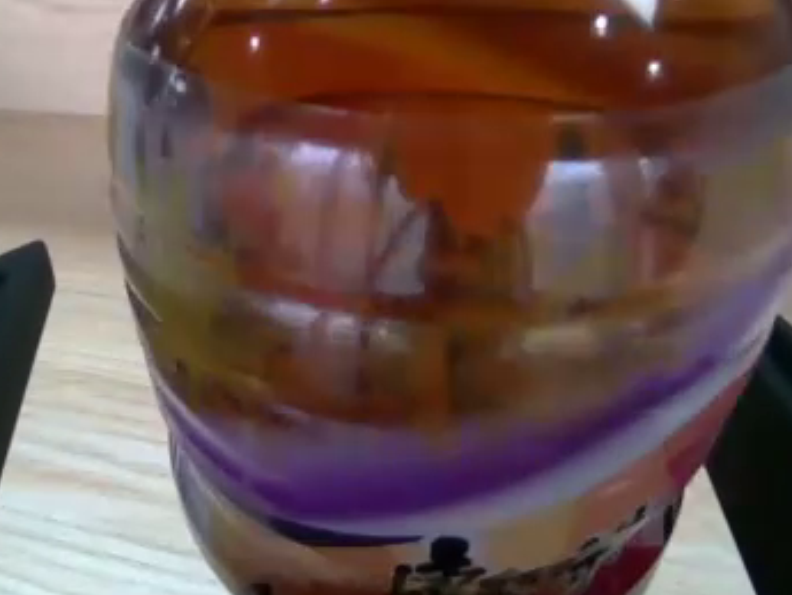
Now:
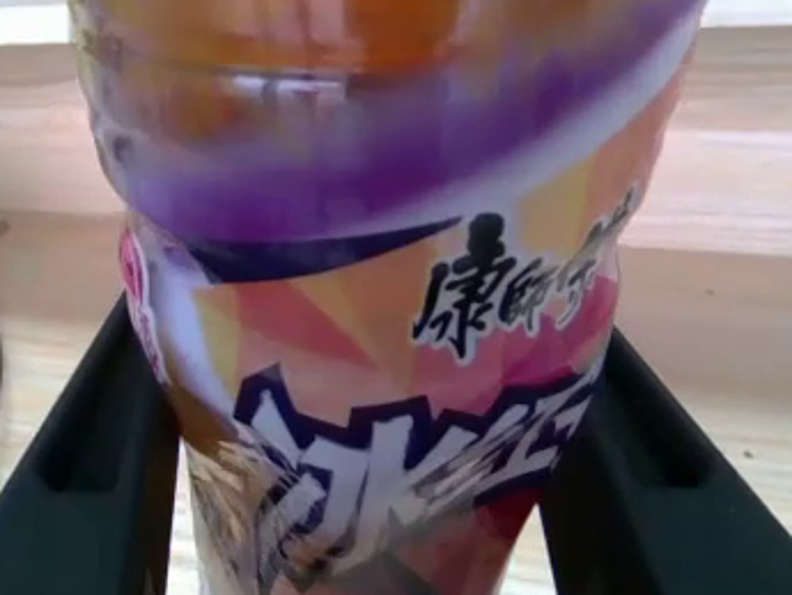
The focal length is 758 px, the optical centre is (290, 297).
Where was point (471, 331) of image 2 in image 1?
moved
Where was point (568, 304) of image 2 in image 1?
moved
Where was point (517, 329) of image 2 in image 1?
moved
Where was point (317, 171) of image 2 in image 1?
moved
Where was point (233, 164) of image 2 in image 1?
moved
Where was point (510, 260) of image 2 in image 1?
moved
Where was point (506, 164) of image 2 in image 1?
moved
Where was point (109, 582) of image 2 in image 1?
on the gripper
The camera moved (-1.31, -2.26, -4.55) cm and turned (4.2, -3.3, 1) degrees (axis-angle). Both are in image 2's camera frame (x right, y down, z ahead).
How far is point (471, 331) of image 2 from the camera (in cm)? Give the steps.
Match in image 1: it moved, so can't triangulate
Estimated depth: about 7.2 cm
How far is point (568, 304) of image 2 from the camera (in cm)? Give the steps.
Match in image 1: it moved, so can't triangulate
Estimated depth: about 7.5 cm
